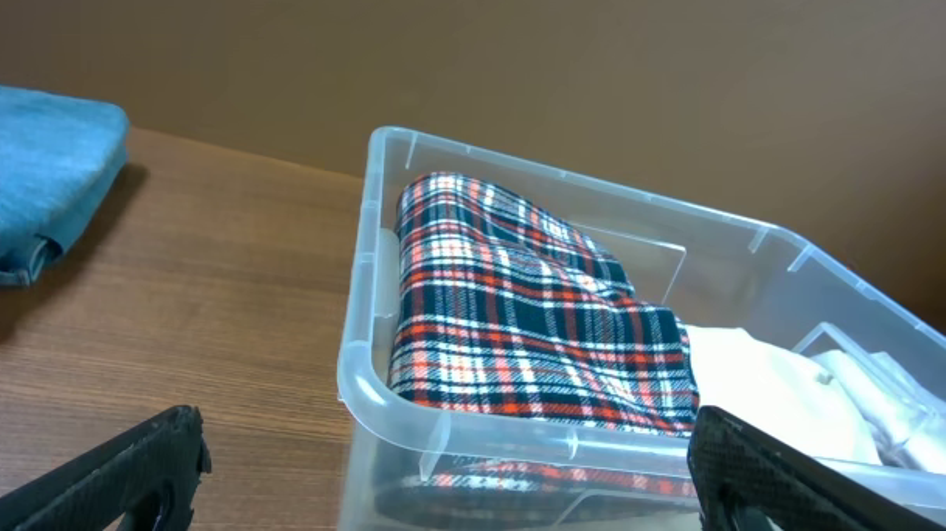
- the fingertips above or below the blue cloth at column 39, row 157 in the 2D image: Below.
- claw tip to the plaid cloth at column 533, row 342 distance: 15.8 centimetres.
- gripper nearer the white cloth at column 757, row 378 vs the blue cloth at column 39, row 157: The white cloth.
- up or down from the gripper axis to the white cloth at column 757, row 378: Down.
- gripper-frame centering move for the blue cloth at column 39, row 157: 30.2 centimetres left, then 2.6 centimetres down.
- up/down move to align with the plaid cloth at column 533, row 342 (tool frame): 7.6 centimetres down.
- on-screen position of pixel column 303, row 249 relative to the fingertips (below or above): Above.
